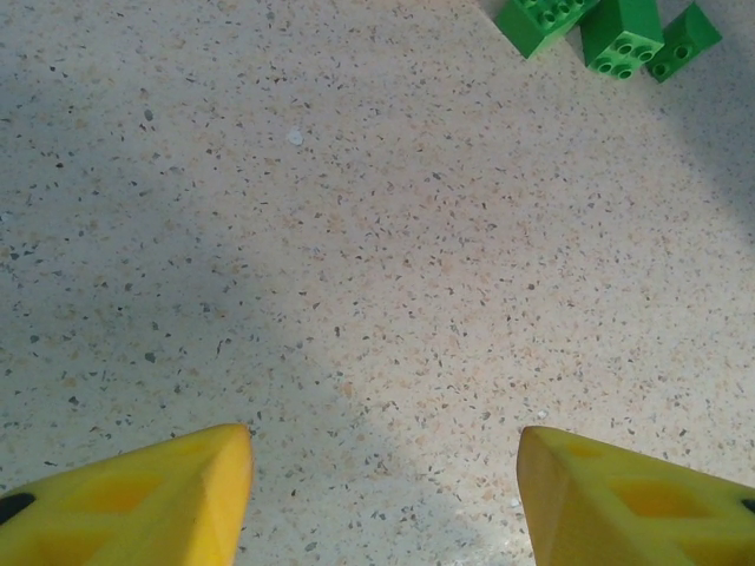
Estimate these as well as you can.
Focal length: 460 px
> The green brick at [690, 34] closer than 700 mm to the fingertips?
yes
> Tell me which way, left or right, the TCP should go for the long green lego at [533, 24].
Hmm, right.
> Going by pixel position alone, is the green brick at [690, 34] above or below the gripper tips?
In the picture, the green brick at [690, 34] is above the gripper tips.
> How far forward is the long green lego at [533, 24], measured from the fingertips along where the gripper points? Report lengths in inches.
Looks like 9.5 in.
